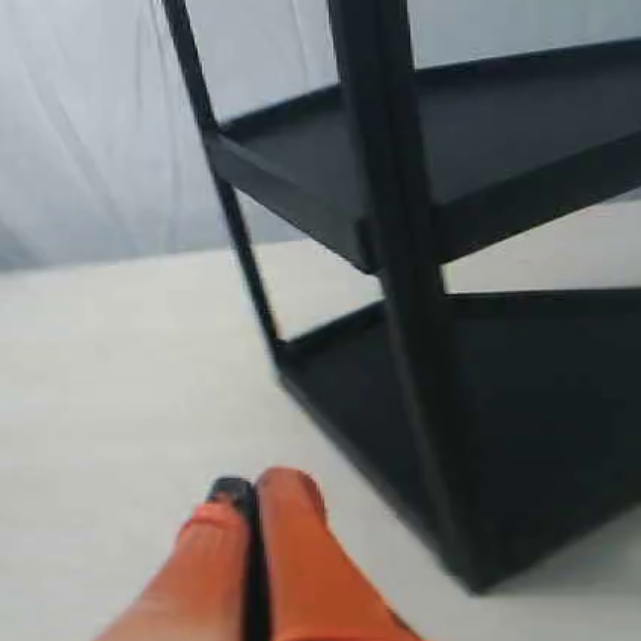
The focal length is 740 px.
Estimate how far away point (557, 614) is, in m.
0.313
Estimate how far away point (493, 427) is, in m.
0.411
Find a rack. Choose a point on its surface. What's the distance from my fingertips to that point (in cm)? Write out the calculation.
Where the fingertips would meet: at (258, 529), depth ≈ 12.0 cm
Rack: at (445, 300), depth ≈ 26.7 cm
Forward = object depth - fingertip depth = 26.7 - 12.0 = 14.7 cm
Right of the fingertips ≈ 6.7 cm
Down from the fingertips ≈ -4.3 cm
Distance = sqrt(forward^2 + right^2 + down^2) = sqrt(14.7^2 + 6.7^2 + (-4.3)^2) = 16.7 cm
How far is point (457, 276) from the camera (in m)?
0.570
